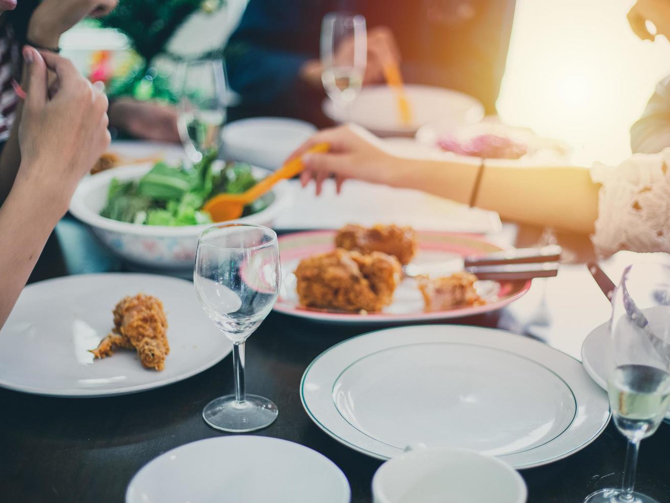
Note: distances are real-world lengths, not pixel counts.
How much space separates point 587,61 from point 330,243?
5.03m

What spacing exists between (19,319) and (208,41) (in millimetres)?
4438

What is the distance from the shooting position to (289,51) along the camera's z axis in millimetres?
3305

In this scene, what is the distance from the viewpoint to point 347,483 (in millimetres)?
638

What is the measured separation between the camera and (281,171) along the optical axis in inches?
56.1

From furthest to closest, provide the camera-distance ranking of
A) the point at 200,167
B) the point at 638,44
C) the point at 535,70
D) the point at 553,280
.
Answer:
the point at 535,70
the point at 638,44
the point at 200,167
the point at 553,280

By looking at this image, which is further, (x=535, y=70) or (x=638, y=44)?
(x=535, y=70)

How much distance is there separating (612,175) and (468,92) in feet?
5.35

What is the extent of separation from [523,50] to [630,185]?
5.39 m

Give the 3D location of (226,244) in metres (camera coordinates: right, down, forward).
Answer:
(-0.14, -0.01, 0.86)

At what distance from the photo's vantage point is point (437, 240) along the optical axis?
141cm

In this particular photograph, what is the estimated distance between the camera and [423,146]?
1964mm

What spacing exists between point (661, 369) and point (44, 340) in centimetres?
81

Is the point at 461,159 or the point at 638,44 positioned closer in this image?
the point at 461,159

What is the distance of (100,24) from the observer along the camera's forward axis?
1.91 meters

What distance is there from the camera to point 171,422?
823 millimetres

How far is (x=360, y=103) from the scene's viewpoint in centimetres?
247

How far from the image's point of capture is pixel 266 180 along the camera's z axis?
1.42m

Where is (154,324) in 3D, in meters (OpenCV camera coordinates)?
(-0.25, 0.10, 0.94)

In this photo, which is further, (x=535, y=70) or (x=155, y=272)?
(x=535, y=70)

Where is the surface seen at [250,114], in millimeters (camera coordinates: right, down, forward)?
(-301, -490, 2408)

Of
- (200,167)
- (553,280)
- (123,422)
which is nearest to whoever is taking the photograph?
(123,422)

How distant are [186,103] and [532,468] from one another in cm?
118
